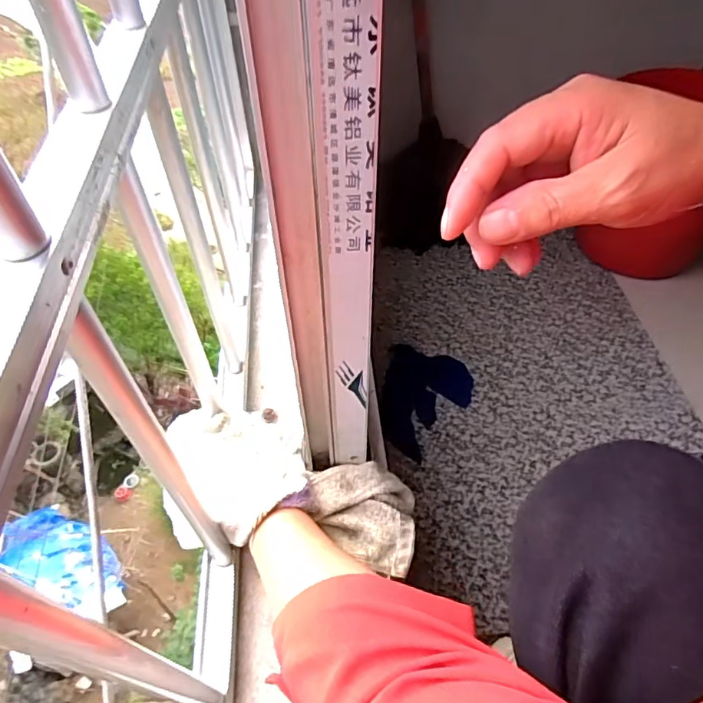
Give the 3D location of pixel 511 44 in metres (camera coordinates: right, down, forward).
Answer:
(0.399, -0.766, 1.262)

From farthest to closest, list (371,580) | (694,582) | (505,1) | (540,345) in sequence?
1. (505,1)
2. (540,345)
3. (371,580)
4. (694,582)

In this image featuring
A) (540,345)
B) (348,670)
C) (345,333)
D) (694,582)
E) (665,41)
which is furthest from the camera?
(665,41)

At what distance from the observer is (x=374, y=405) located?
0.599 m

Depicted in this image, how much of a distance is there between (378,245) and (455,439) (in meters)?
0.560

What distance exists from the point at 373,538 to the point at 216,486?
0.144 m

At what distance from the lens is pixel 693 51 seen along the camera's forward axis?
4.399 feet

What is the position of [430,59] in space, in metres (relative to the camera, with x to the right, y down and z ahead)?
(0.196, -0.719, 1.248)

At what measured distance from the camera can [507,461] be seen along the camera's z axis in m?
0.903

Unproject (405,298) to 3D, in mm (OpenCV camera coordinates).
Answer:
(125, -123, 1170)

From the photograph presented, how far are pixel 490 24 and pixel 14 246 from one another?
136.5 centimetres

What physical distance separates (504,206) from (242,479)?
31.7 centimetres

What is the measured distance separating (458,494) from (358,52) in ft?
2.526

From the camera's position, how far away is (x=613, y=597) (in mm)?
225

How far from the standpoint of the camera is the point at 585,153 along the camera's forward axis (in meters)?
0.213

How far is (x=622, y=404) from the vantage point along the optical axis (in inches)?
38.78

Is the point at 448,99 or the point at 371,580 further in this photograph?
the point at 448,99

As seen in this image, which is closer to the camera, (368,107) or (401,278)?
(368,107)

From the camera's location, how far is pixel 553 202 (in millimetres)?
213

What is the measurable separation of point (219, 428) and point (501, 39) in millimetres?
1253

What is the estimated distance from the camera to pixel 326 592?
0.303 m

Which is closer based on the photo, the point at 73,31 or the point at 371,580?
the point at 73,31

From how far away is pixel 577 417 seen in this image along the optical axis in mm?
964
